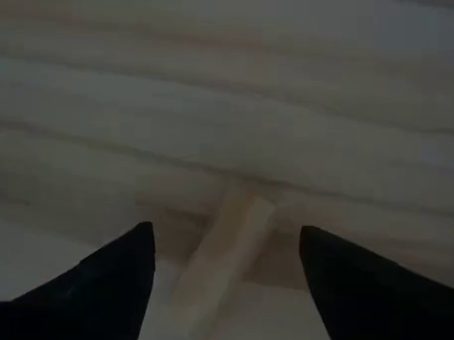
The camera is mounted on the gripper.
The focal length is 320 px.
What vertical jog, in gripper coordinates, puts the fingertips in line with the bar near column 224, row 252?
You'd move 1.4in down.
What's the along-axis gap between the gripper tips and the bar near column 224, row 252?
Around 1.7in forward.
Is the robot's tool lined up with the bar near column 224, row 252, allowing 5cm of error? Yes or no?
Yes
